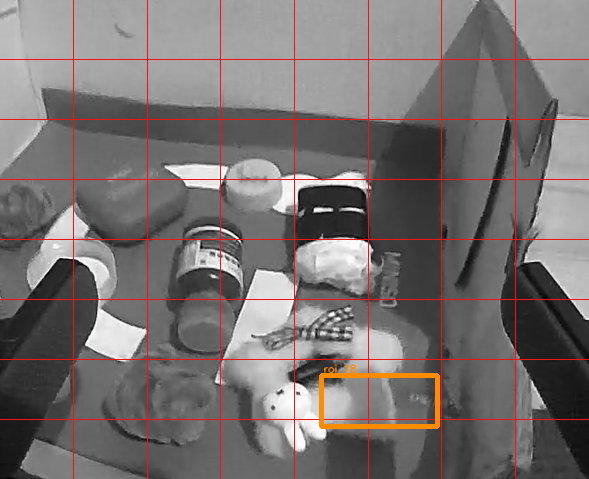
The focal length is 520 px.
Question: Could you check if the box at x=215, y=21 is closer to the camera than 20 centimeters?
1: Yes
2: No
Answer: 2

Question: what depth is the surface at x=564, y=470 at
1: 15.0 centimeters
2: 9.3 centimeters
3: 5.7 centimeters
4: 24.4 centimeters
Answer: 1

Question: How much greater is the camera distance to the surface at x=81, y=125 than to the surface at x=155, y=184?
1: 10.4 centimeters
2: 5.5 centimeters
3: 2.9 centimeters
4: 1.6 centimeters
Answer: 2

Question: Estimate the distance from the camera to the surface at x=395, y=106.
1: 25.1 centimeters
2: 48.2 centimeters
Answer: 1

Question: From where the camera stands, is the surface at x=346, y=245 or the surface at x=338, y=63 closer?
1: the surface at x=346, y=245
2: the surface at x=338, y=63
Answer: 1

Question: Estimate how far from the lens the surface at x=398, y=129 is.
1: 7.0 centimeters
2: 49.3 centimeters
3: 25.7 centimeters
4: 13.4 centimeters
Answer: 3

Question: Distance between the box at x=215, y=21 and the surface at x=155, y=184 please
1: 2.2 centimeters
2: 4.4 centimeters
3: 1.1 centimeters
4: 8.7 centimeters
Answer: 4

